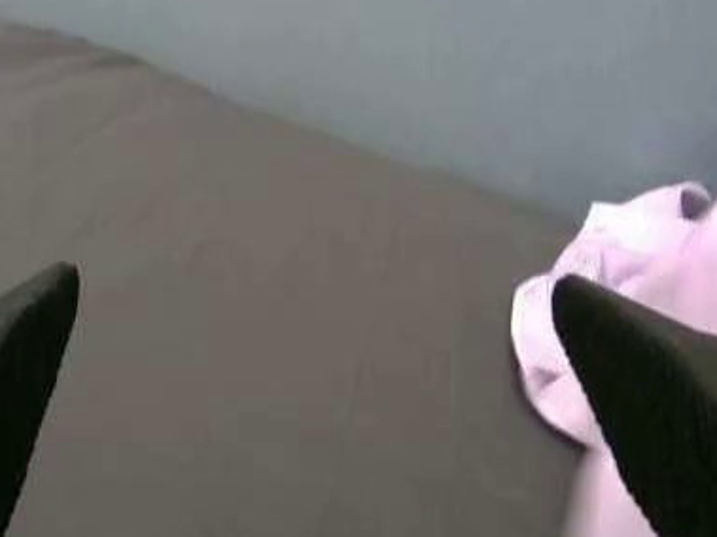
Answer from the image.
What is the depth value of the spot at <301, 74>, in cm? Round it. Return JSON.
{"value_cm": 74}
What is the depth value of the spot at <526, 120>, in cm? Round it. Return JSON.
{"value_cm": 72}
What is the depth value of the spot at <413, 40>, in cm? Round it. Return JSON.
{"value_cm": 71}
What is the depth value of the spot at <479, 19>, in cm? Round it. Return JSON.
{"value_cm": 69}
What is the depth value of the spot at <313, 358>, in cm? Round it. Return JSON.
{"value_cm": 40}
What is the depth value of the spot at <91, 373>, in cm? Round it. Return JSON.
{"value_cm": 34}
